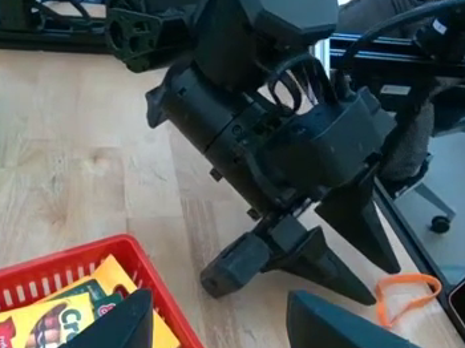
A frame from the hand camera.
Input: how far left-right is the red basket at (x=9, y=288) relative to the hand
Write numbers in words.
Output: ten centimetres left
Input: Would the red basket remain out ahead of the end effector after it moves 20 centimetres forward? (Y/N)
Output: N
